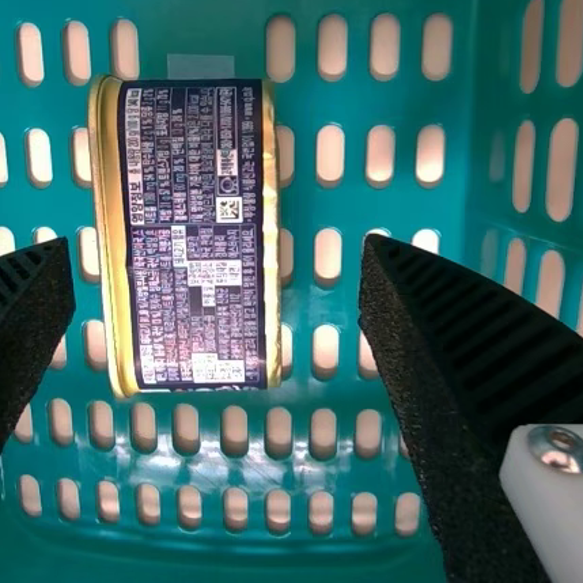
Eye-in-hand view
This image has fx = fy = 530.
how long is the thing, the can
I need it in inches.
3.5 in
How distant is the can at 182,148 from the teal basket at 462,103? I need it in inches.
4.2 in
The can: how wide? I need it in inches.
1.9 in
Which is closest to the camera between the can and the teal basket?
the can
